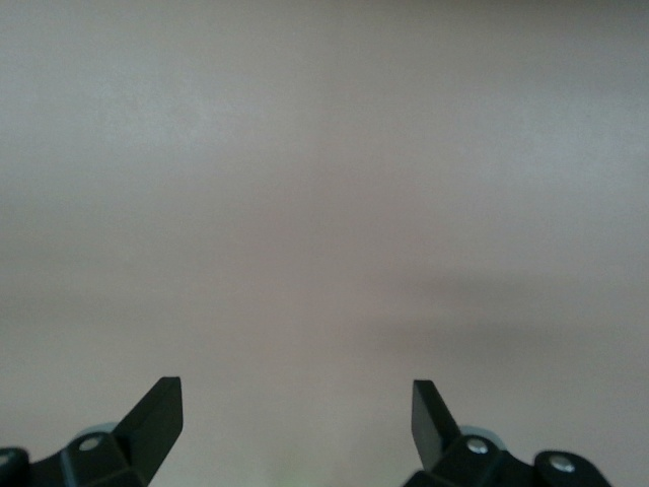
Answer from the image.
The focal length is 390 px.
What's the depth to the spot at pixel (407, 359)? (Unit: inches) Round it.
about 24 in
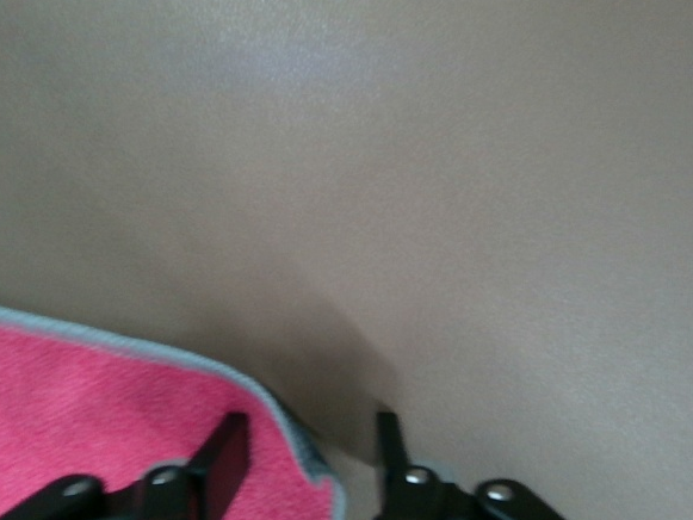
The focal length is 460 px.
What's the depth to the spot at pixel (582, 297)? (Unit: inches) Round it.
about 6 in
